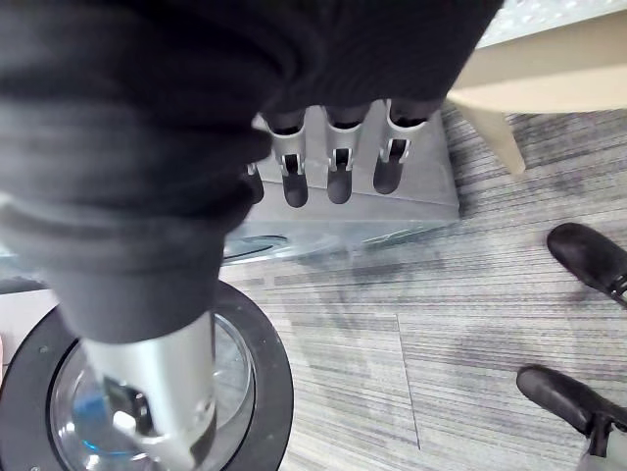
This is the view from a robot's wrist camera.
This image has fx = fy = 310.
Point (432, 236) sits 61.9 centimeters from the camera.
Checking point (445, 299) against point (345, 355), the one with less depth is point (445, 299).
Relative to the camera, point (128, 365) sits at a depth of 7.2 centimeters.
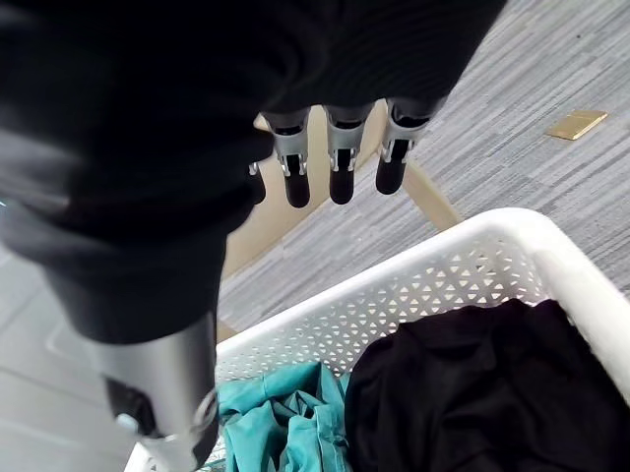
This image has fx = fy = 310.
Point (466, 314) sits 26.7 centimeters from the camera.
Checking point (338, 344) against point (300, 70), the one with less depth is point (300, 70).
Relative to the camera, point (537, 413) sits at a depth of 20.0 centimeters.
